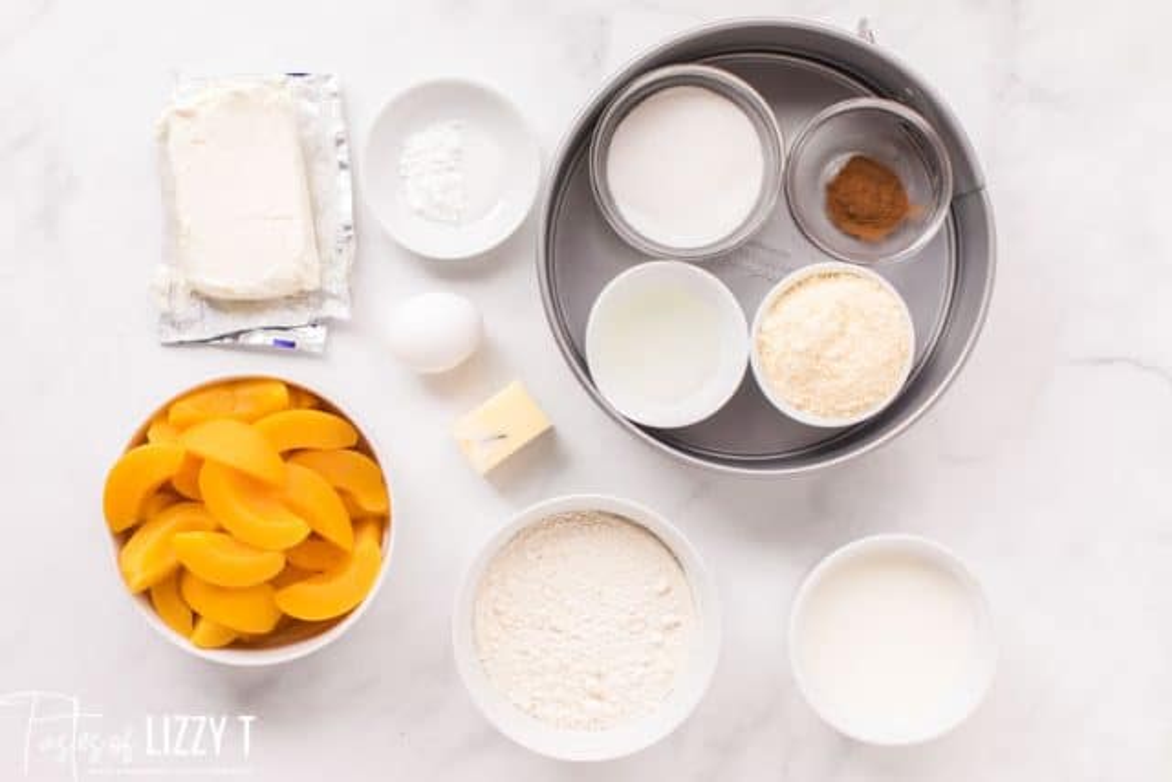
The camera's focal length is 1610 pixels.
Distance of pixel (328, 486) from the lens? Measure in centimetres.
83.4 centimetres
Could you check if the white ceramic bowl at pixel (262, 651) is closer to the camera than 180 centimetres? (Y/N)
Y
camera to the white bowl of flour at pixel (586, 629) distance pls
Measure in centimetres.
85.0 centimetres
Tell me the distance from the viewpoint to the silver baking pan at pixel (779, 246). Measure in centimetres.
86.7 centimetres
Now find how far the block of cream cheese at pixel (240, 195) is from the white bowl of peach slices at pixel (249, 521). Measure in centimetres.
18.5 centimetres
Give the depth of the white bowl of peach slices at pixel (249, 521) relative to the camera. Measure in centimetres.
80.7 centimetres
